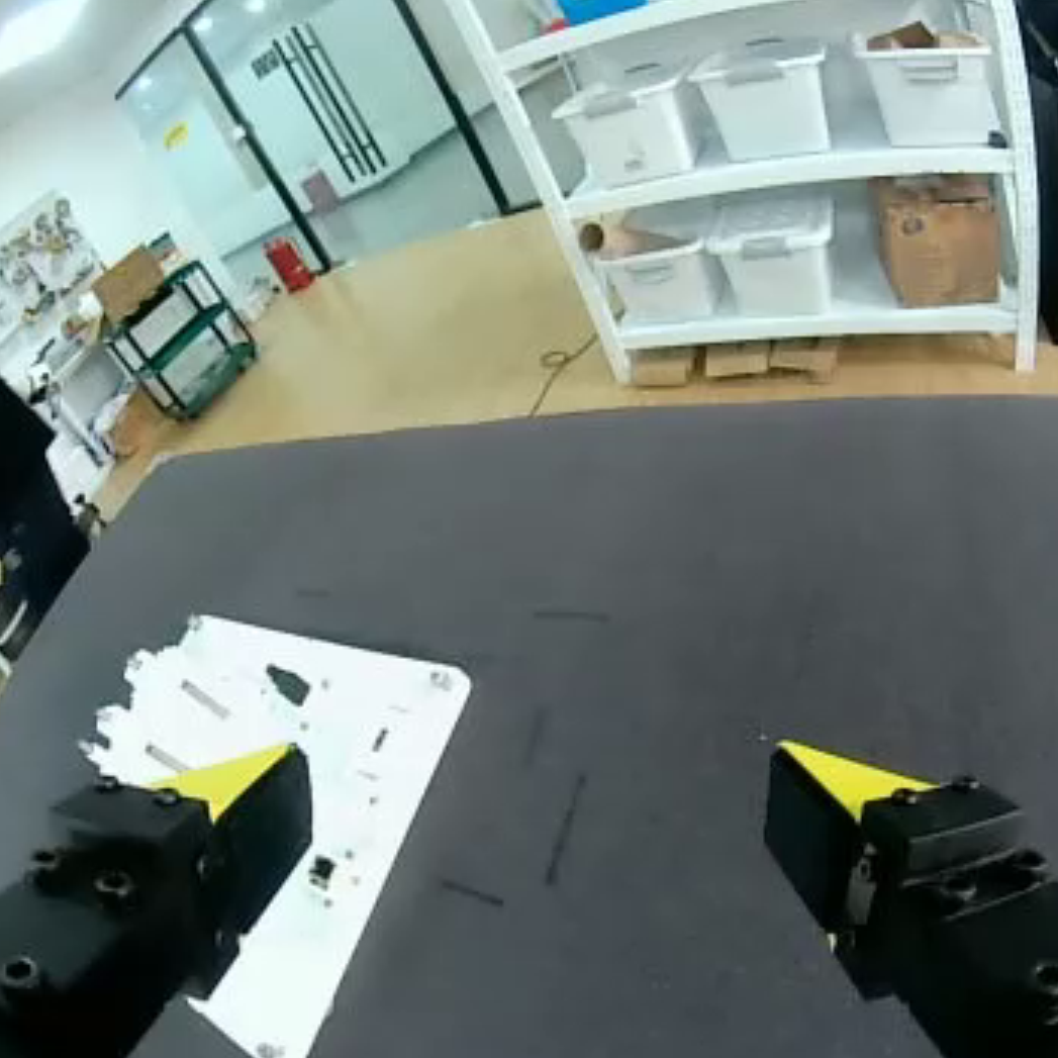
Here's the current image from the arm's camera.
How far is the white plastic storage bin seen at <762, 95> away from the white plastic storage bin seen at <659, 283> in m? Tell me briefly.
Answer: About 0.538m, straight-line.
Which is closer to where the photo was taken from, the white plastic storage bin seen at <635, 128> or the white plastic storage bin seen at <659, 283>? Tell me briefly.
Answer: The white plastic storage bin seen at <635, 128> is closer.
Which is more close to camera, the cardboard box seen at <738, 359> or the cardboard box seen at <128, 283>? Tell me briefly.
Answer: The cardboard box seen at <738, 359> is closer to the camera.
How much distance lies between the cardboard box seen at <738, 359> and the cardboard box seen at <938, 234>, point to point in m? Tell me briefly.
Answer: Roughly 0.601m.
